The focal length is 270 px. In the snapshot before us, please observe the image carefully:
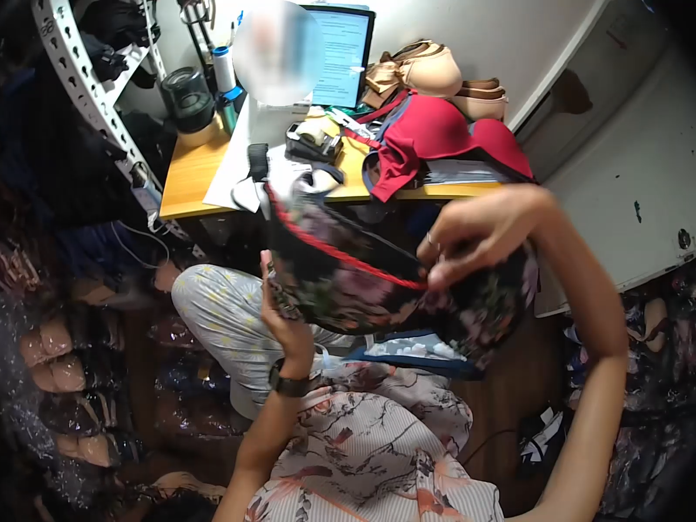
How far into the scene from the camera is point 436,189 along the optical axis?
47.1 cm

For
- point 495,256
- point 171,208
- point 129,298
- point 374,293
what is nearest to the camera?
point 374,293

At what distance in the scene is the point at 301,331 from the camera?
12.18 inches

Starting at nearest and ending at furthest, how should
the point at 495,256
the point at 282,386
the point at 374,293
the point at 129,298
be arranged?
the point at 374,293 → the point at 495,256 → the point at 282,386 → the point at 129,298

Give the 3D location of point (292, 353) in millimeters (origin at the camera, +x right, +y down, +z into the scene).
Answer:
(-66, 112, 306)

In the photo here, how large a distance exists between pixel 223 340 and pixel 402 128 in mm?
496

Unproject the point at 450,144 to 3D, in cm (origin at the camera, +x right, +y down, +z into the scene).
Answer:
(20.1, -22.6, 45.7)

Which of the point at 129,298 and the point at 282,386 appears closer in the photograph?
the point at 282,386

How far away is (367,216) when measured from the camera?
44.7 cm

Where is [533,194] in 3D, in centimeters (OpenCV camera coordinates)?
(14.3, -5.1, 16.4)

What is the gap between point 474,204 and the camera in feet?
0.605

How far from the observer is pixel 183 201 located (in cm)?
38.7

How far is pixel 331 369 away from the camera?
1.465ft

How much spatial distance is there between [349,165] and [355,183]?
3.7cm

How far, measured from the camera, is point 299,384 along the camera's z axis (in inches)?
11.98

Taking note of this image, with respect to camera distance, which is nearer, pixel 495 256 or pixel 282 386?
pixel 495 256

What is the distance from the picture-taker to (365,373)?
46.9 centimetres

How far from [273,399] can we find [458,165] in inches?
21.03

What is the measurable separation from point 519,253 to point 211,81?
61.9 cm

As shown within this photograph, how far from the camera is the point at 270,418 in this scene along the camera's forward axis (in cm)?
29.0

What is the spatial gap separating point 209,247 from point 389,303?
53.3cm

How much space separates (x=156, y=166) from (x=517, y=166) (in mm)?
774
